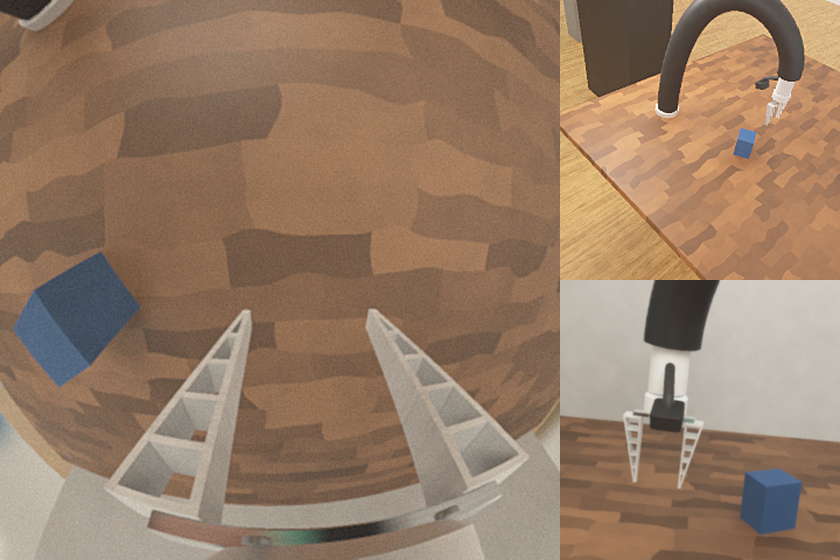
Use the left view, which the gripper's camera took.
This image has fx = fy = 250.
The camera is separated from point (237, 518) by 0.352 m.
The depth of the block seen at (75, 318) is 0.117 m.
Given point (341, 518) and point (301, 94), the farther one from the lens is point (341, 518).
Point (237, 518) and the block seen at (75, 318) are 0.526 m apart.
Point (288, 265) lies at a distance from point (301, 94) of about 0.113 m.
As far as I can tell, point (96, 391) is 0.225 m from the camera.
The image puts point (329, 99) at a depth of 0.128 m.
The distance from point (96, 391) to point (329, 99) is 0.362 m.
